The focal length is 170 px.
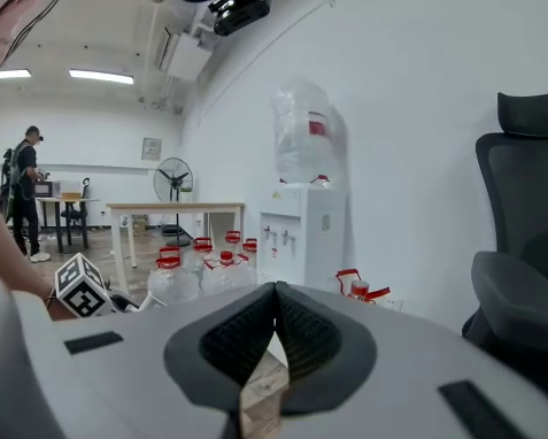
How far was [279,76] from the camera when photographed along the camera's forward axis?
3.221 feet

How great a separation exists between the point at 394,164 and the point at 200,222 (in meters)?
2.36

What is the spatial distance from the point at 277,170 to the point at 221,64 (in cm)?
231.0

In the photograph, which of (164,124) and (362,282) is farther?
(164,124)

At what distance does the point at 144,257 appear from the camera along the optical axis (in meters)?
1.90

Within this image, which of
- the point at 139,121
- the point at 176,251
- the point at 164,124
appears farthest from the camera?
the point at 164,124

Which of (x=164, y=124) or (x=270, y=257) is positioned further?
(x=164, y=124)

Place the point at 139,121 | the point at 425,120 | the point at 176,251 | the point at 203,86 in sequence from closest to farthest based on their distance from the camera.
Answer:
1. the point at 425,120
2. the point at 176,251
3. the point at 203,86
4. the point at 139,121

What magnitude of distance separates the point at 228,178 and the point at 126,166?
3.11 metres

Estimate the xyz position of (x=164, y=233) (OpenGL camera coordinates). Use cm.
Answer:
(-216.3, -32.6, -316.5)

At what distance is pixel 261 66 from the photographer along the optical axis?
1.14 m

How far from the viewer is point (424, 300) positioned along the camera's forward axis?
1.656 ft

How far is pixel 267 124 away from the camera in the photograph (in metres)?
1.12

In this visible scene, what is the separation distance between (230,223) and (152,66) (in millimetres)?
3153

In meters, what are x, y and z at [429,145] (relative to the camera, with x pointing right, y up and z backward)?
(0.551, 0.247, -0.452)

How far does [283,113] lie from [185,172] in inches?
88.47

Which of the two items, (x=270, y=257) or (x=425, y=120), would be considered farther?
(x=270, y=257)

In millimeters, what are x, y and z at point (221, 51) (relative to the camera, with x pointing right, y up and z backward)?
(-834, 2518, -1864)

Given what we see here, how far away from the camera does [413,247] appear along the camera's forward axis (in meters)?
0.54

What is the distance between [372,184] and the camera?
64.0cm

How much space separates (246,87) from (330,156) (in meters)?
1.25

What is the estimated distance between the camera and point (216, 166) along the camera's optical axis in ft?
6.11

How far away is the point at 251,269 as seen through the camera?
2.863ft
